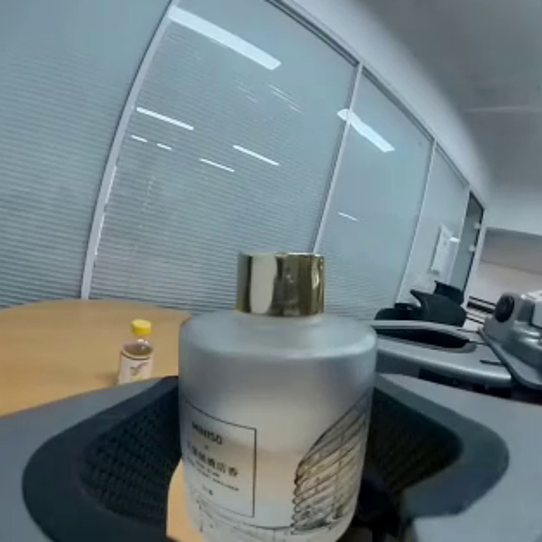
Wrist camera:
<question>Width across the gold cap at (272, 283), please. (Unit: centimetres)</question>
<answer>approx. 1.7 centimetres</answer>
